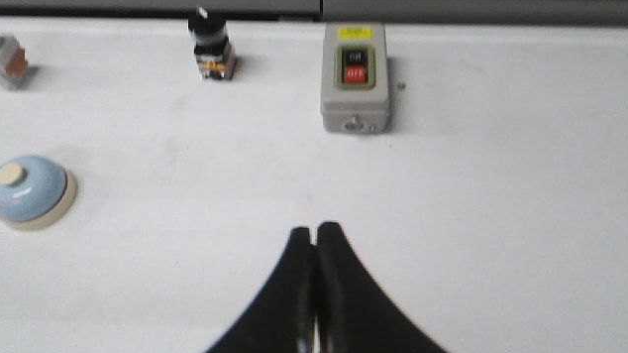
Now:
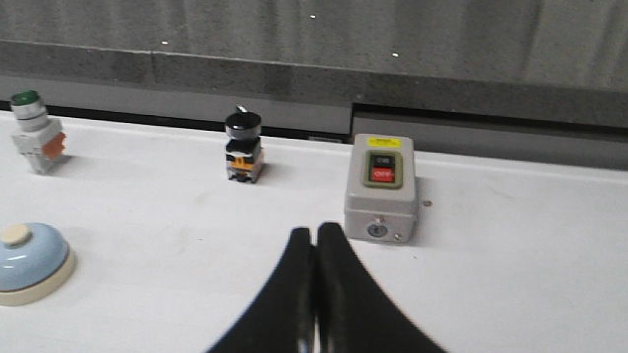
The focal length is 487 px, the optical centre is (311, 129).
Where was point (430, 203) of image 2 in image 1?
[404, 85]
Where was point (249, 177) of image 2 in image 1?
[223, 76]
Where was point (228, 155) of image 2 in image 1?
[198, 58]
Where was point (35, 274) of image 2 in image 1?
[42, 207]
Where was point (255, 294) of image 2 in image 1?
[247, 198]
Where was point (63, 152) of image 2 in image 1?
[28, 66]
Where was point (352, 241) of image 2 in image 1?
[330, 135]
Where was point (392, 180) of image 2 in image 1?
[365, 80]
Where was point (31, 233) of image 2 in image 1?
[25, 169]
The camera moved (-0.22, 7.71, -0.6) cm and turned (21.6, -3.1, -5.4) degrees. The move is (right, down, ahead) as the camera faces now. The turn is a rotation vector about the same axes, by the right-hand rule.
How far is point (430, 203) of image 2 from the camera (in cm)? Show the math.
Same point in image 1: (404, 85)
Lens distortion: small
Without the rotation = (404, 85) rotated by (-21.6, 3.1, 5.4) degrees = (431, 284)
Disparity in y = 284 − 203 = 81 px
Pixels from centre = 284 − 129 = 155 px
Depth = (focal length × move down − pixels from centre × move ahead) / disparity = (487 × 7.71 − 155 × (-0.6)) / 81 = (3754.77 − (-93)) / 81 = 3847.77 / 81 = 47.5 cm
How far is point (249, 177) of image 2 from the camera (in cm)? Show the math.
Same point in image 1: (223, 76)
Lens distortion: small
Without the rotation = (223, 76) rotated by (-21.6, 3.1, 5.4) degrees = (245, 255)
Disparity in y = 255 − 177 = 78 px
Pixels from centre = 255 − 129 = 126 px
Depth = (focal length × move down − pixels from centre × move ahead) / disparity = (487 × 7.71 − 126 × (-0.6)) / 78 = (3754.77 − (-75.6)) / 78 = 3830.37 / 78 = 49.1 cm
